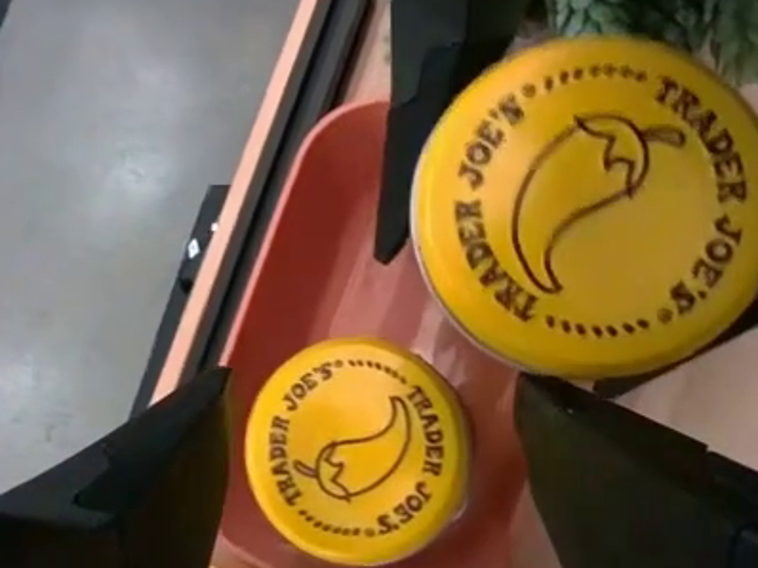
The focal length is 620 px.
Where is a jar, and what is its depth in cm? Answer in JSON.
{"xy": [597, 216], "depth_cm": 8.8}
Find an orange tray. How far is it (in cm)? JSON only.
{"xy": [322, 294], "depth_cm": 25.3}
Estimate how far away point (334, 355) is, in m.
0.139
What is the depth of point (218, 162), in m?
1.339
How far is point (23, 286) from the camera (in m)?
1.408
